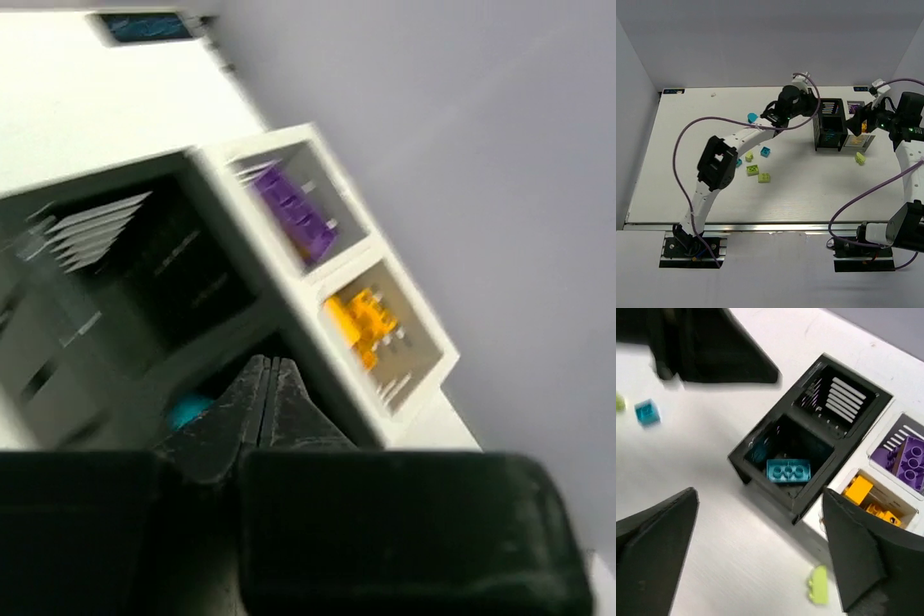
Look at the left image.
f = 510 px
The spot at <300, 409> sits 10.1 centimetres from the camera.
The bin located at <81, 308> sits 18.9 centimetres from the camera.
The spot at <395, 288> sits 33.0 centimetres from the camera.
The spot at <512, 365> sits 53.6 centimetres from the camera.
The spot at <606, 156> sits 41.6 centimetres from the camera.
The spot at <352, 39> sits 48.5 centimetres from the camera.
